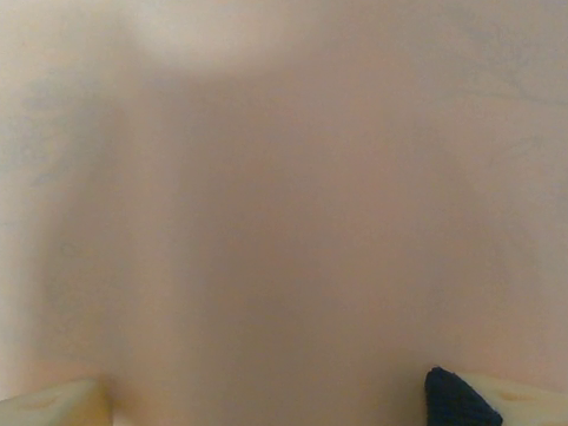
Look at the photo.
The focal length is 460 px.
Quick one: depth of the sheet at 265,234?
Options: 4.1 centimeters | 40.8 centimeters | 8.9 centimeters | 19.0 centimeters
8.9 centimeters
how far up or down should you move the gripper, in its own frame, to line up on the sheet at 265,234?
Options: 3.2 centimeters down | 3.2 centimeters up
3.2 centimeters up
